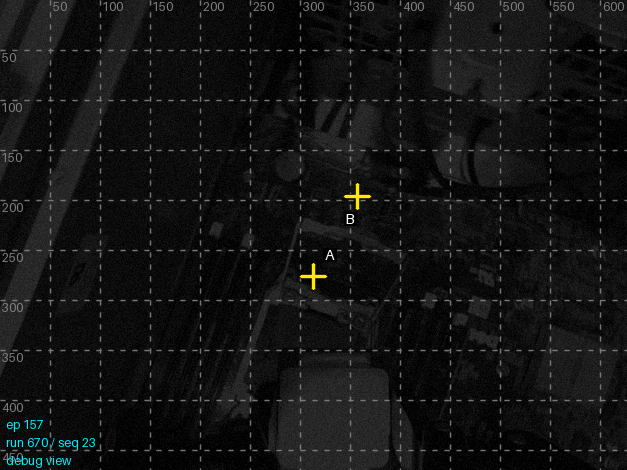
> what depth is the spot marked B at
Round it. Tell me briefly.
About 25 cm from the camera.
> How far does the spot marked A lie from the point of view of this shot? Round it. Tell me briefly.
25 cm from the camera.
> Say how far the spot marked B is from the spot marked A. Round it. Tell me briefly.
Best guess: 6 cm.
